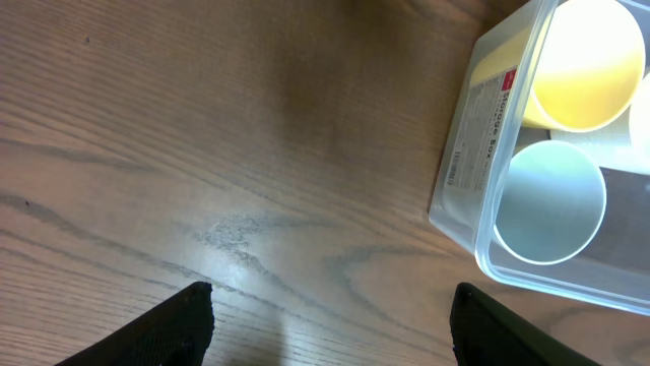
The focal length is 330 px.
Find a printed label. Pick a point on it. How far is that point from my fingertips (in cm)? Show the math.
Where the fingertips would meet: at (324, 300), depth ≈ 9.5 cm
Printed label: at (481, 121), depth ≈ 21.9 cm
Forward = object depth - fingertip depth = 21.9 - 9.5 = 12.4 cm
Right of the fingertips ≈ 10.4 cm
Down from the fingertips ≈ -7.5 cm
Total distance = √(forward² + right² + down²) = √(12.4² + 10.4² + (-7.5)²) = 17.8 cm
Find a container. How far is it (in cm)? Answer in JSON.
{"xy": [481, 159], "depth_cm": 20.6}
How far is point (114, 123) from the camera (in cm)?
24.5
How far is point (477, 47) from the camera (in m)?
0.266
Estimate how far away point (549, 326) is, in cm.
31.2
